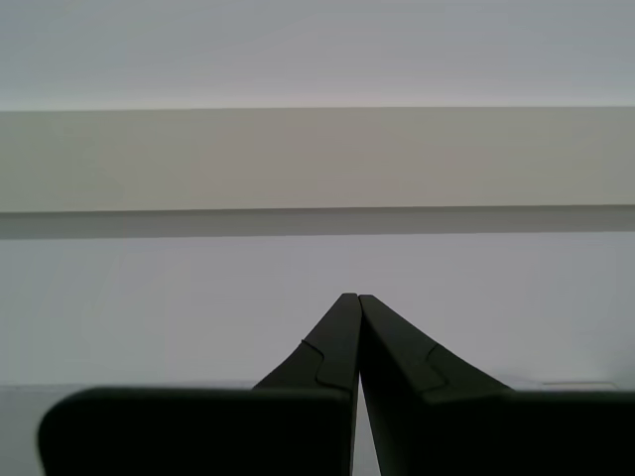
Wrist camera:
[request] The point at (300, 69) and the point at (105, 377): which is further from the camera? Reply in plain English.
[reply] Probably the point at (105, 377).
